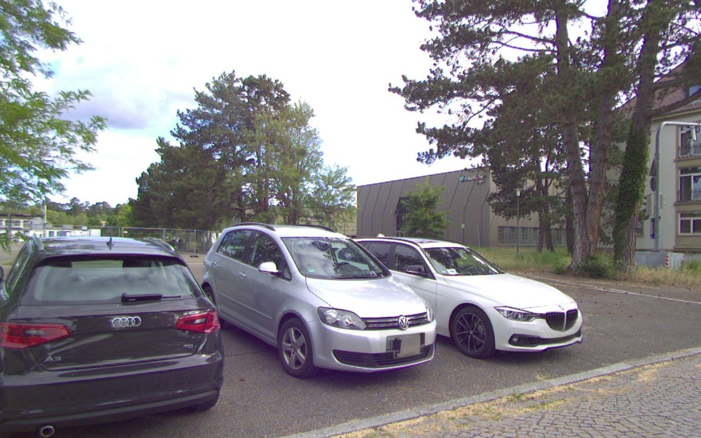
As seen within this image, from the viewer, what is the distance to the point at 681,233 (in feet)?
137

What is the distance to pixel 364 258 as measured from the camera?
20.9ft

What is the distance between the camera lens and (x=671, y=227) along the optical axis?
139 ft

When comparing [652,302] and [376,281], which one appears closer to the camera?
[376,281]

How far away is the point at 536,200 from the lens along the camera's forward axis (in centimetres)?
4154

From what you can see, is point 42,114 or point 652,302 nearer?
point 42,114

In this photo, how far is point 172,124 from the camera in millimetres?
50584

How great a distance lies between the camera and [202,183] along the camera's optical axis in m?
46.0

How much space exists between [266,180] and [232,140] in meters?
5.49

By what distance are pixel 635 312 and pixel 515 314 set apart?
5.44 m

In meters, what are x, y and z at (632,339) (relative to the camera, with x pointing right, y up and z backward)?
(4.25, -1.76, -7.55)

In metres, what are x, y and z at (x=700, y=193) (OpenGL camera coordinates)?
(27.93, 1.95, -40.66)

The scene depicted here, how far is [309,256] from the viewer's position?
6984mm

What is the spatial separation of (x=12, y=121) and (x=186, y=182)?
1437 inches

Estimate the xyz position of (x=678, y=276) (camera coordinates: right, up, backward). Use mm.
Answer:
(10695, -1836, -16472)

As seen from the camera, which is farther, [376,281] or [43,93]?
[43,93]

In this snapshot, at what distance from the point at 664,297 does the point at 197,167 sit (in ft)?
139

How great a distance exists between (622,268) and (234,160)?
36494mm

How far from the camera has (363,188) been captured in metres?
78.6

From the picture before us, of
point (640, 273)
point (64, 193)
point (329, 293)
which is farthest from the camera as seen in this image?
point (640, 273)

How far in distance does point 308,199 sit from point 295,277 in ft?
129

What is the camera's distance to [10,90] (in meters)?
7.89

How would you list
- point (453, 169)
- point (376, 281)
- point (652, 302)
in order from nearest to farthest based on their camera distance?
1. point (376, 281)
2. point (652, 302)
3. point (453, 169)
